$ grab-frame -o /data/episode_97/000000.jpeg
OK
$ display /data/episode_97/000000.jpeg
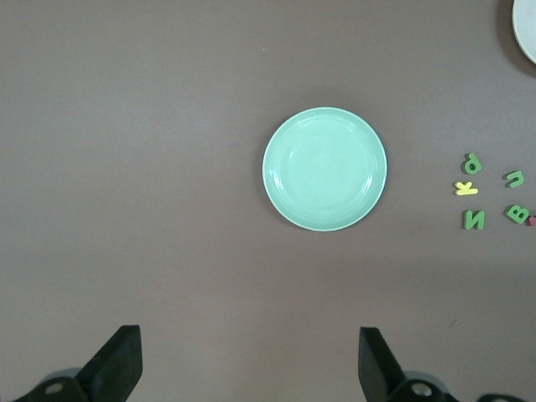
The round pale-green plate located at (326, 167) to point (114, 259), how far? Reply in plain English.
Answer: ~406 mm
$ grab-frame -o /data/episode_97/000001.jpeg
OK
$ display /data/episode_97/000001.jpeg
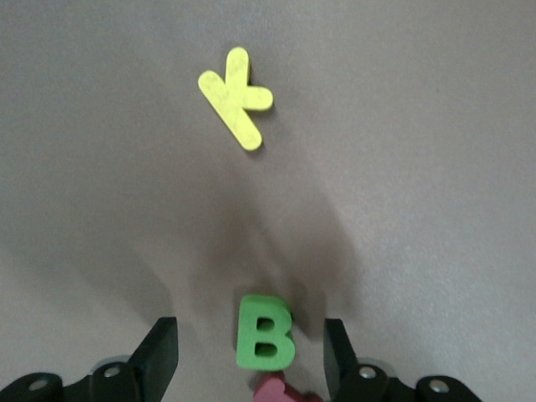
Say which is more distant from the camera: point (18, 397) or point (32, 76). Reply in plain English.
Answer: Point (32, 76) is further away.
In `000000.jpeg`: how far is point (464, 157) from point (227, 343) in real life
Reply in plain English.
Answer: It's about 521 mm.
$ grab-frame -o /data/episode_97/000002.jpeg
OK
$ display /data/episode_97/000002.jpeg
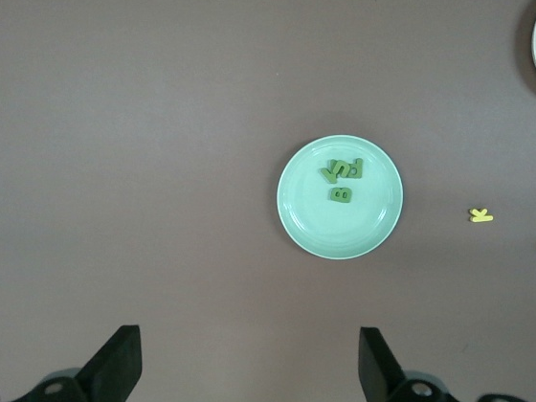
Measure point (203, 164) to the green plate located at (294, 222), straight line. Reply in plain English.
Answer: Somewhere around 177 mm.
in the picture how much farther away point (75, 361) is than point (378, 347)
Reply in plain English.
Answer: 548 mm farther.
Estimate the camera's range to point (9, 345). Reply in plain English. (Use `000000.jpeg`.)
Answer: 692 mm or so.
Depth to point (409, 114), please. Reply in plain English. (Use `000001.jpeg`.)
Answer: About 144 mm.
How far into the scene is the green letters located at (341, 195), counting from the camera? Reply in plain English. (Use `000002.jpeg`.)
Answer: Its depth is about 602 mm.
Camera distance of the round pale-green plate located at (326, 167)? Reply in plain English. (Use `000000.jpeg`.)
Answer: Approximately 619 mm.
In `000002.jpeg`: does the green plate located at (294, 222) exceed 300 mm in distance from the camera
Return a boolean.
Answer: true
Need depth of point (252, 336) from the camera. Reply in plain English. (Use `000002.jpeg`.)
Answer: 655 mm or so.
